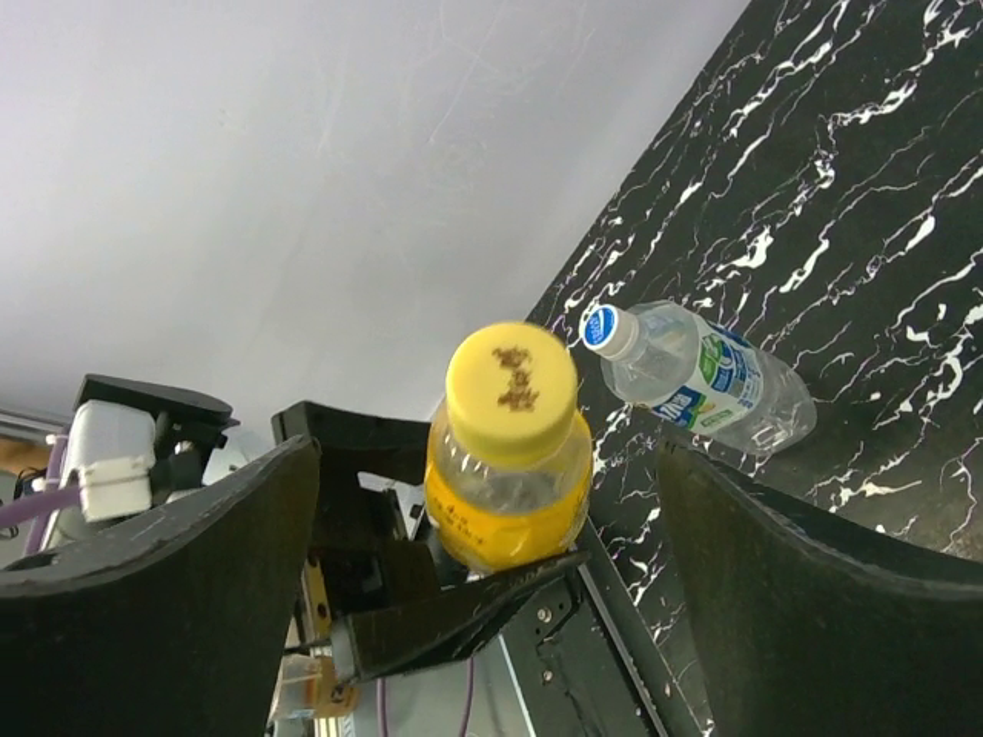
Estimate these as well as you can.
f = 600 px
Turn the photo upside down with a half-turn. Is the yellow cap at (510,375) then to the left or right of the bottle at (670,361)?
right

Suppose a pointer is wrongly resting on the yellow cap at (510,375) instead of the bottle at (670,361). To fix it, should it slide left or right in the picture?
right

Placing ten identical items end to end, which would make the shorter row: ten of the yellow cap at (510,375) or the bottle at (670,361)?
the yellow cap

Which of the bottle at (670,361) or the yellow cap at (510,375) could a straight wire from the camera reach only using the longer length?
the bottle

